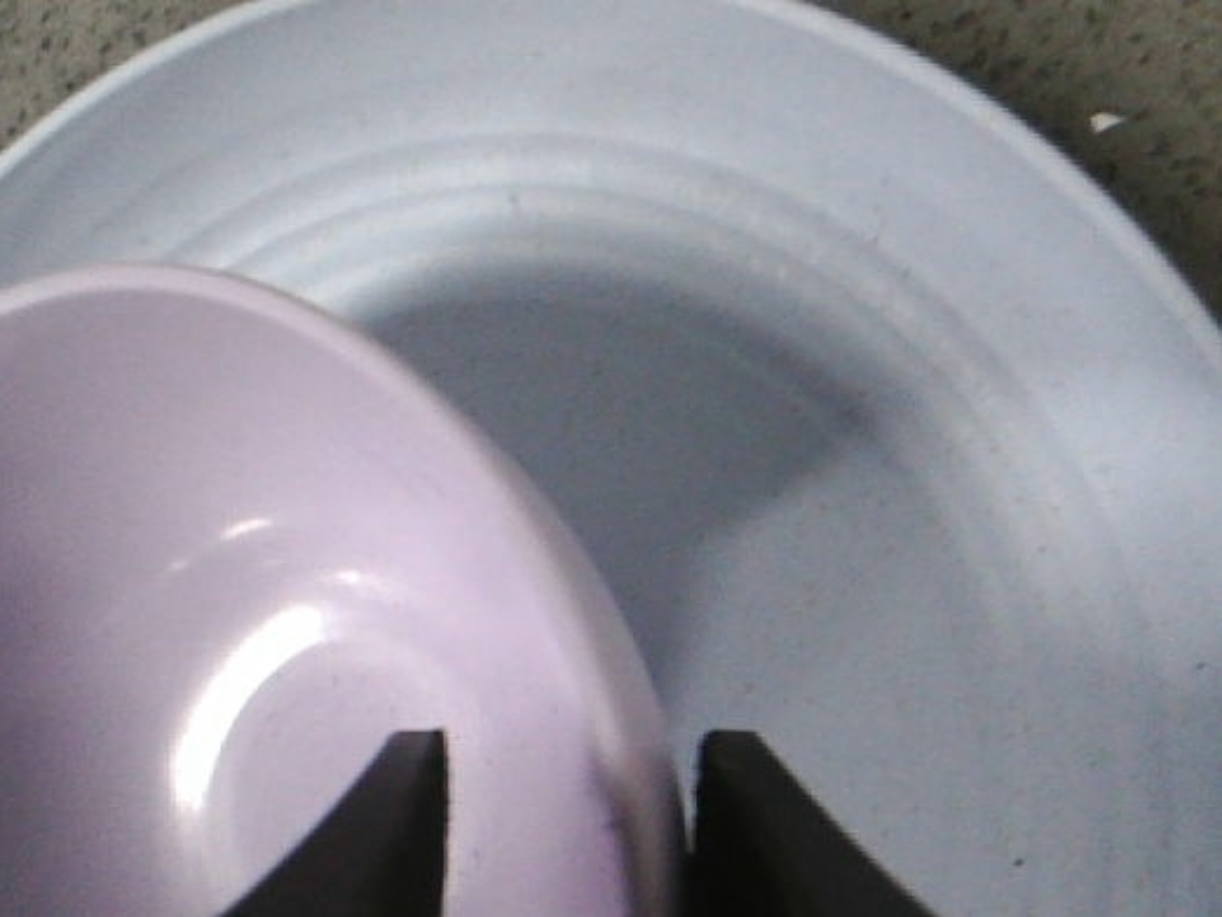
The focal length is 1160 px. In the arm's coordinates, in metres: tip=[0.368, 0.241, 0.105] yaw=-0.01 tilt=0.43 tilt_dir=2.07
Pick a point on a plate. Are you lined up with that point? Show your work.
Plate: pixel (934, 493)
Where the gripper would land: (575, 815)
Gap right in the picture ≈ 0.040 m
Gap up in the picture ≈ 0.035 m
Picture right, in the arm's axes = (cos(yaw), sin(yaw)) = (cos(-0.01), sin(-0.01)) = (1.000, -0.010)
Picture up, in the arm's axes = (-sin(yaw), cos(yaw)) = (0.010, 1.000)
Move = gap right × picture right + gap up × picture up = 0.040 × (1.000, -0.010) + 0.035 × (0.010, 1.000) = (0.040, 0.035) m
Goal = tip + move = (0.368, 0.241) + (0.040, 0.035) = (0.408, 0.276) m
Distance to move = √(0.040² + 0.035²) = 0.053 m
Lined up (within 0.02 m)? 0.053 ≥ 0.02, so no
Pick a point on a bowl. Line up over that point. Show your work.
Bowl: pixel (167, 545)
Where the gripper would land: (575, 815)
Gap right in the picture ≈ -0.068 m
Gap up in the picture ≈ 0.026 m
Picture right, in the arm's axes = (cos(yaw), sin(yaw)) = (cos(-0.01), sin(-0.01)) = (1.000, -0.010)
Picture up, in the arm's axes = (-sin(yaw), cos(yaw)) = (0.010, 1.000)
Move = gap right × picture right + gap up × picture up = -0.068 × (1.000, -0.010) + 0.026 × (0.010, 1.000) = (-0.068, 0.027) m
Goal = tip + move = (0.368, 0.241) + (-0.068, 0.027) = (0.300, 0.268) m
Distance to move = √((-0.068)² + 0.027²) = 0.073 m
Lined up before moving (within 0.02 m)? 0.073 ≥ 0.02, so no
